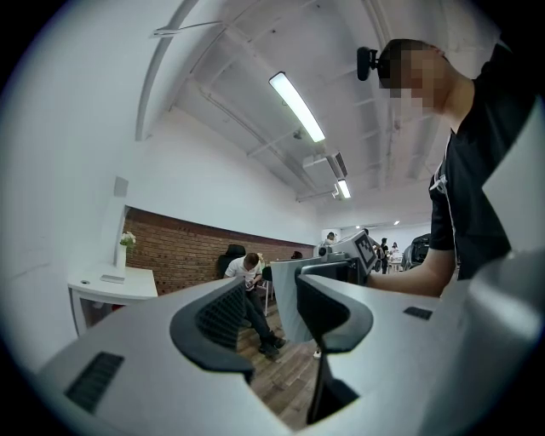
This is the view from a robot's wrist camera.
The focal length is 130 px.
Question: How far does point [180, 238] lie from the point of view of this shot?
A. 10.9 feet
B. 7.1 feet
C. 16.6 feet
D. 4.7 feet
Answer: D

Question: What's the distance to point [276, 329] from the camera position?
A. 9.7 feet
B. 4.6 feet
Answer: B

Question: From the camera, how far is point [242, 261]?
A. 5.1 feet
B. 2.4 feet
C. 3.5 feet
Answer: A

Question: does point [179, 143] exceed 8.9 feet in distance from the camera
A. No
B. Yes
Answer: A

Question: Range to point [191, 235]?
A. 8.5 feet
B. 23.5 feet
C. 5.1 feet
D. 14.1 feet
Answer: C

